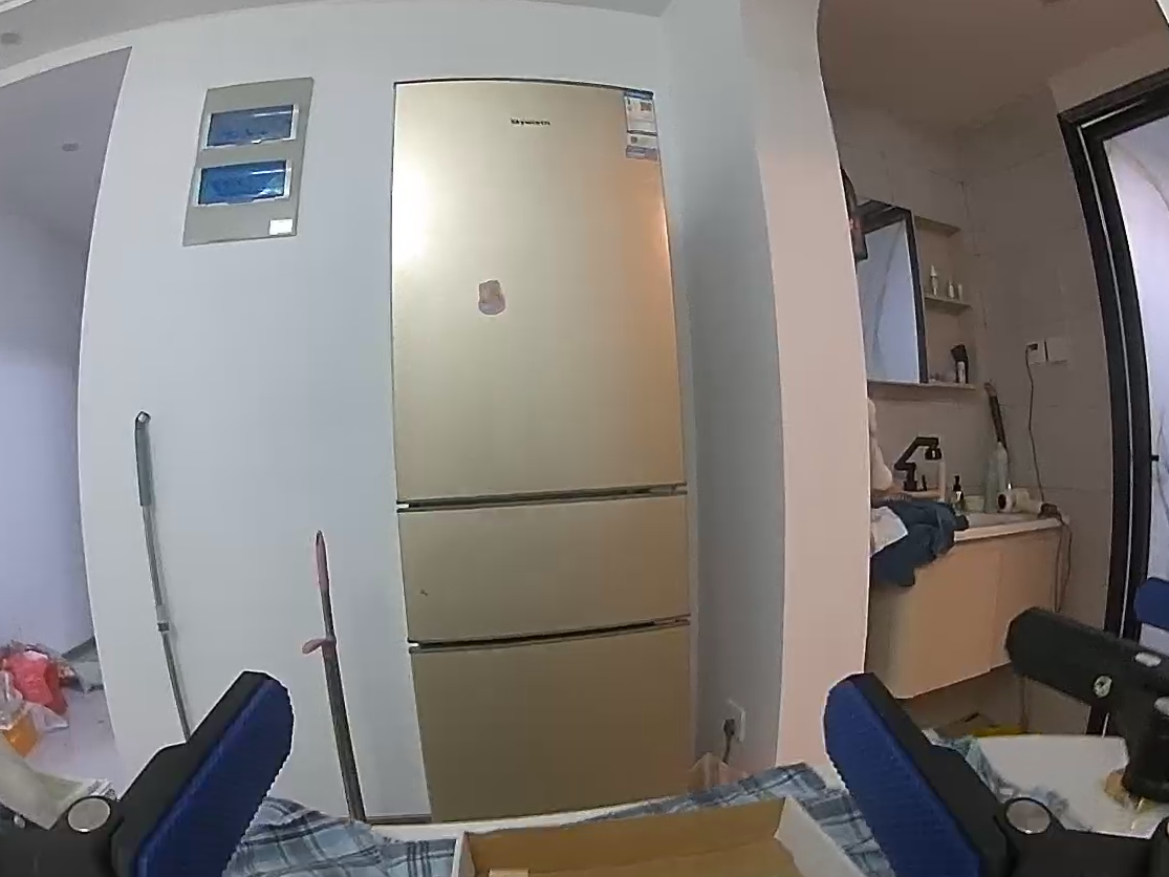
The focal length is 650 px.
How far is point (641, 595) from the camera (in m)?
1.172
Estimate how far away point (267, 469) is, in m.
1.515
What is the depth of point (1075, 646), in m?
0.121
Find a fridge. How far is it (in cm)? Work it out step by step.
Location: (534, 314)
Endpoints: (395, 453), (681, 439)
Size in pixels = sqrt((681 - 395)^2 + (453 - 439)^2) = 286 px
True size ≈ 51.6 cm
Distance = focal length * true size / size in pixels = 650 * 51.6 / 286 = 117.3 cm
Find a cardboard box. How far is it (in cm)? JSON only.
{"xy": [603, 868], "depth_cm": 40.3}
